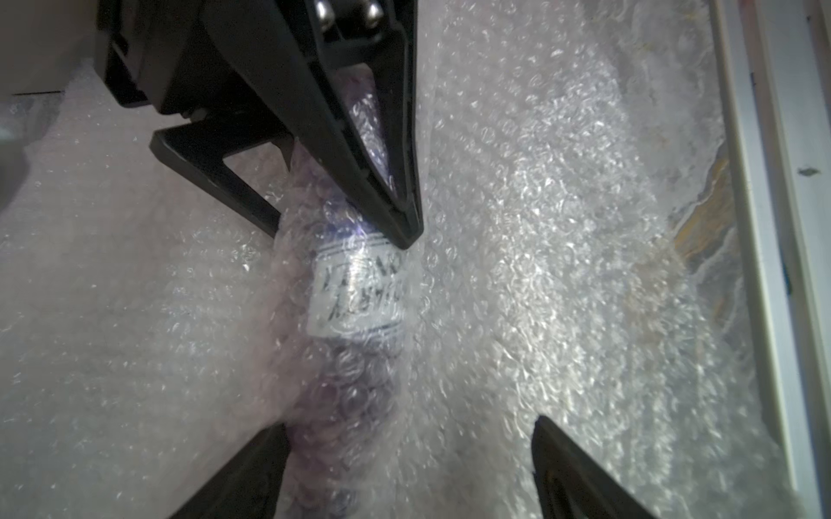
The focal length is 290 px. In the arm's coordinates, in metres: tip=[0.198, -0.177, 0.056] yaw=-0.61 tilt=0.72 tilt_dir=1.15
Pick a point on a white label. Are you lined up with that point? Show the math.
White label: pixel (359, 276)
Where the gripper would land if lowered vertically: (423, 403)
Gap right in the picture ≈ -0.015 m
Gap up in the picture ≈ 0.047 m
Picture right, in the arm's axes = (cos(yaw), sin(yaw)) = (cos(-0.61), sin(-0.61)) = (0.820, -0.573)
Picture up, in the arm's axes = (-sin(yaw), cos(yaw)) = (0.573, 0.820)
Move = gap right × picture right + gap up × picture up = -0.015 × (0.820, -0.573) + 0.047 × (0.573, 0.820) = (0.015, 0.047) m
Target = tip + move = (0.198, -0.177) + (0.015, 0.047) = (0.213, -0.130) m
Distance to move = √(0.015² + 0.047²) = 0.049 m
Lined up (within 0.02 m)? 0.049 ≥ 0.02, so no
